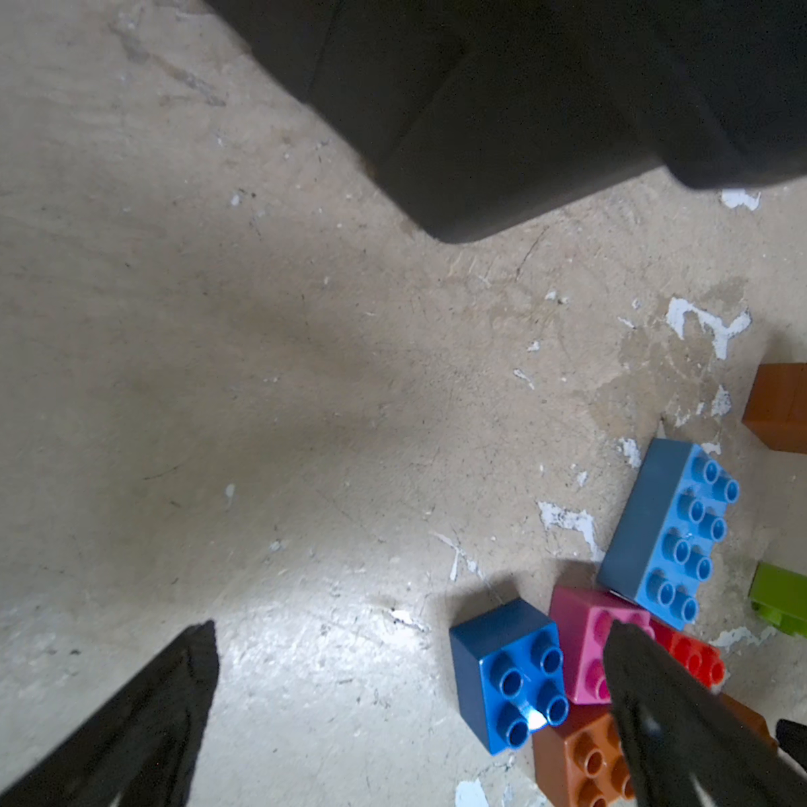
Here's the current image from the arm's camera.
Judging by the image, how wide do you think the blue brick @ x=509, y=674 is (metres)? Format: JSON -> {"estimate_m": 0.035}
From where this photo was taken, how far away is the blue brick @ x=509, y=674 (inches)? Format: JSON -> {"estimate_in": 5.6}
